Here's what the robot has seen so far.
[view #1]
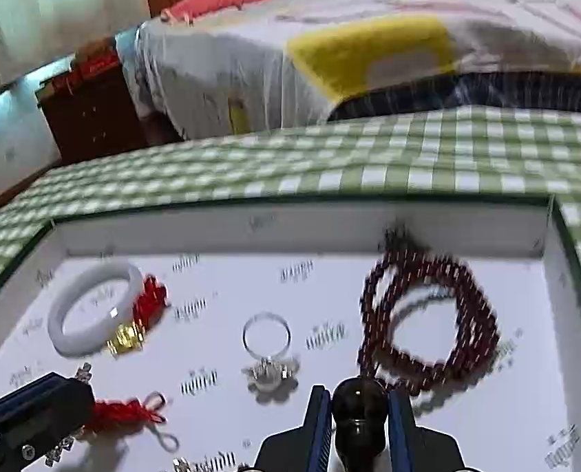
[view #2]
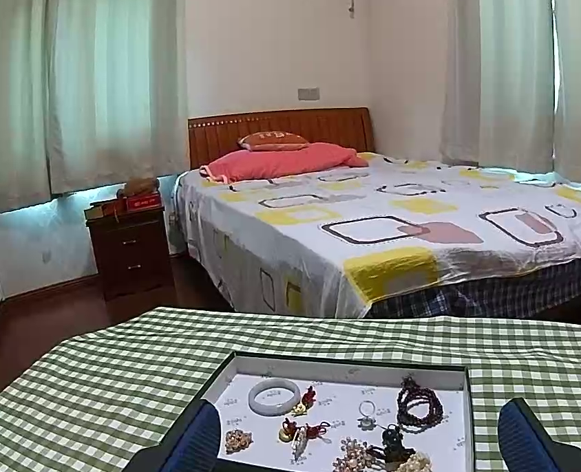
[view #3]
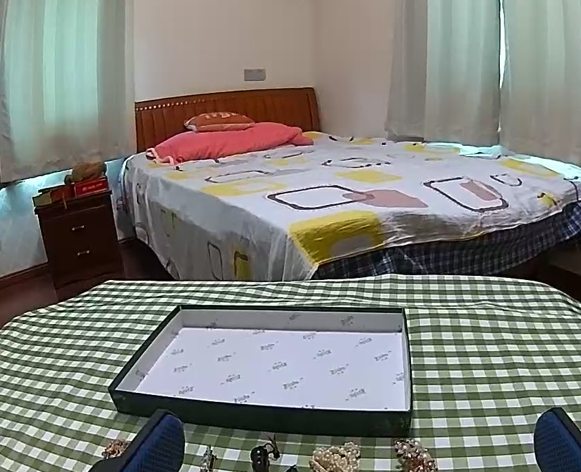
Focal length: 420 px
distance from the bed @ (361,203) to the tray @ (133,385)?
69.7 cm.
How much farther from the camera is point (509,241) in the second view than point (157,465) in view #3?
94.2 cm.
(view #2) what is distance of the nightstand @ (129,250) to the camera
233.9 cm.
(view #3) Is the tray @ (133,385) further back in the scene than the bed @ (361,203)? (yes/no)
No.
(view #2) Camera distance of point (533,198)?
143.7 cm.
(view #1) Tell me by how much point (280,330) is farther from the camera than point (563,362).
5.5 cm.
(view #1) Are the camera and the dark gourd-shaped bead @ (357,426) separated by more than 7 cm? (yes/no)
Yes.
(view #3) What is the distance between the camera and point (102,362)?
54.5 cm.
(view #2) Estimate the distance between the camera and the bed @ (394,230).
104.5 cm.
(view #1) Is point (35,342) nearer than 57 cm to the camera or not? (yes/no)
Yes.
